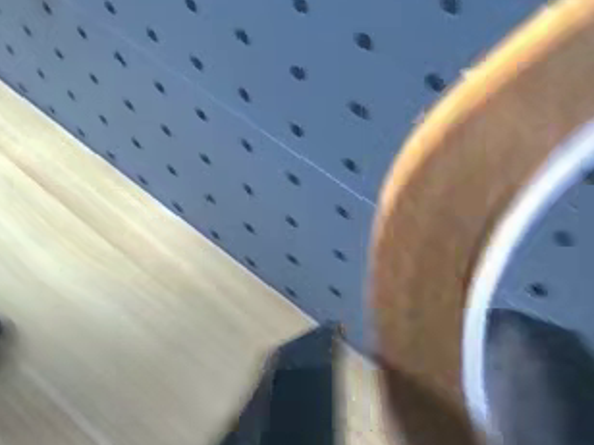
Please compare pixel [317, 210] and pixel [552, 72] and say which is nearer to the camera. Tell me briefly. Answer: Pixel [552, 72] is nearer.
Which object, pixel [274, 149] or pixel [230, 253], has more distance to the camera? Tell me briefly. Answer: Pixel [230, 253], it's more distant.
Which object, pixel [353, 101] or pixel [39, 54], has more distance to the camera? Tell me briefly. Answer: Pixel [39, 54] is deeper.
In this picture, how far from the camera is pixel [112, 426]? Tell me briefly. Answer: Estimated at 0.307 m.
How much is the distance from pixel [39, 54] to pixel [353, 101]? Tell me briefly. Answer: Estimated: 0.210 m.
